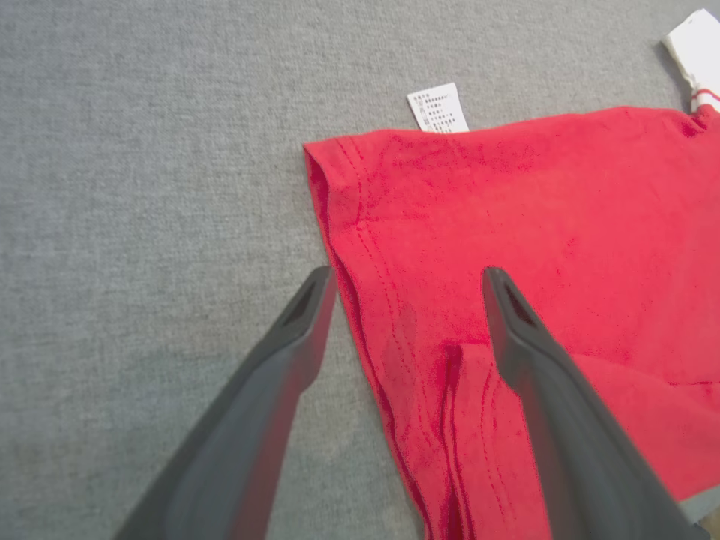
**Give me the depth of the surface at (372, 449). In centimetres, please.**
Depth: 13.9 cm.

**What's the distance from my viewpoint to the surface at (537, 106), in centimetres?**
Approximately 18.6 cm.

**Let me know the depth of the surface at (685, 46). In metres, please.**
The depth is 0.229 m.

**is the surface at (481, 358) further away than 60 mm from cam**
Yes.

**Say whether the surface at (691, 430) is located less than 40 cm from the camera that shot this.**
Yes.

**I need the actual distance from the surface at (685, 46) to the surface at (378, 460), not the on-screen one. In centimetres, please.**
Around 34.1 cm.

